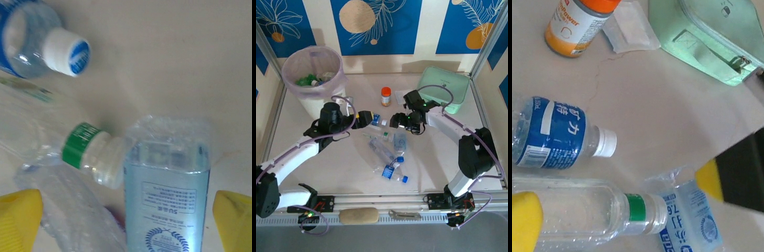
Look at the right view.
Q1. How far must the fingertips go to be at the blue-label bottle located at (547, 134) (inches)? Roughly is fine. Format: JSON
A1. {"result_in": 6}

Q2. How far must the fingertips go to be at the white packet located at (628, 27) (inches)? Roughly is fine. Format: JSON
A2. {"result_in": 15}

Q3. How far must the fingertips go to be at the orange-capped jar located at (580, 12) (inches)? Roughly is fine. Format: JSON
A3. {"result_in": 9}

